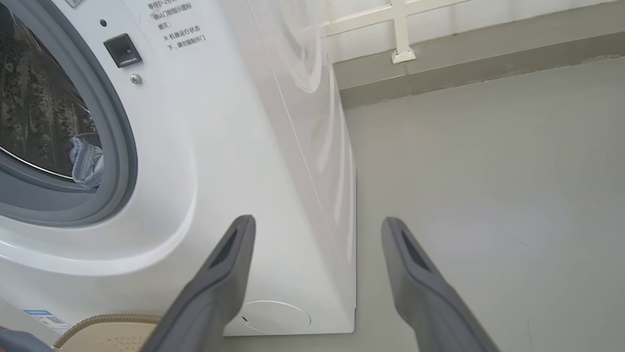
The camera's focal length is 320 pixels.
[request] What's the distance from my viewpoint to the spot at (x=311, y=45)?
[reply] 429 mm
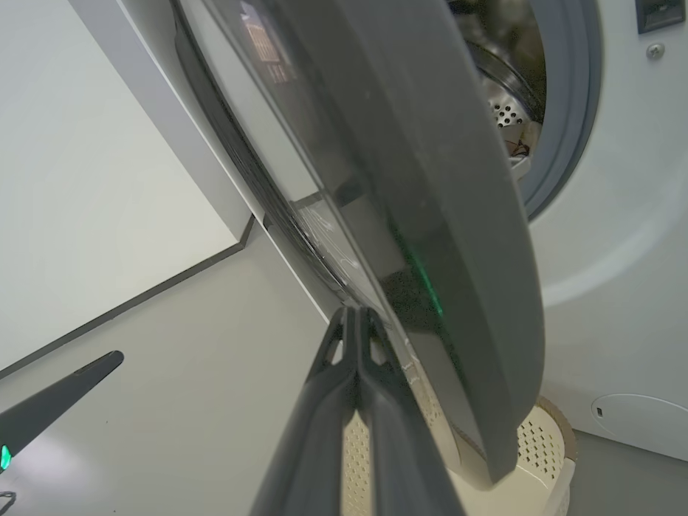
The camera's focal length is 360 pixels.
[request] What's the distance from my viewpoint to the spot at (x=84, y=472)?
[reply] 799 mm
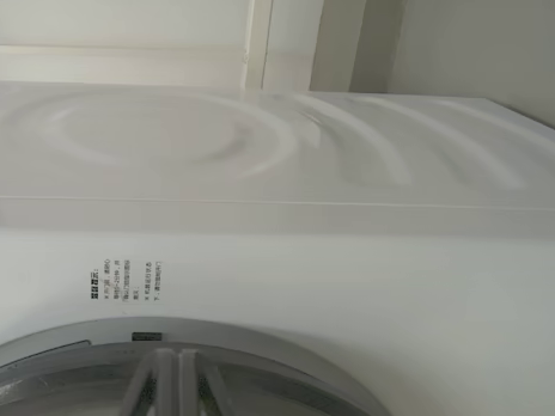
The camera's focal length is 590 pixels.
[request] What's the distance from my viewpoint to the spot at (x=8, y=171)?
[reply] 401 mm
